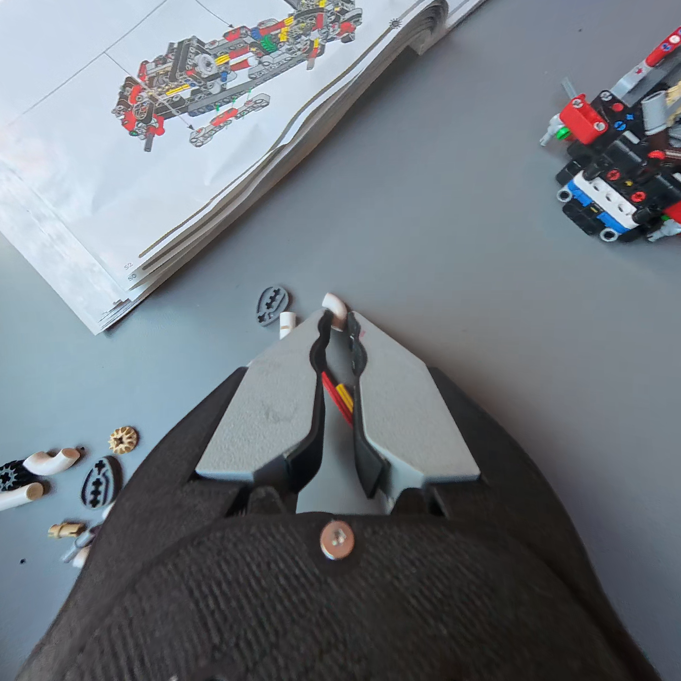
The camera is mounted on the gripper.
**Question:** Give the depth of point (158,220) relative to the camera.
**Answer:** 141 millimeters

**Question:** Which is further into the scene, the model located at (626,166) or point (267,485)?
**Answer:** The model located at (626,166)

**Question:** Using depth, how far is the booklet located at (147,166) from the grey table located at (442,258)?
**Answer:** 167 millimeters

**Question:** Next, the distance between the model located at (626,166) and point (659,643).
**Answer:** 225 millimeters

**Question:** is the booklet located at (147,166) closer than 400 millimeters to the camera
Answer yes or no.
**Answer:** Yes

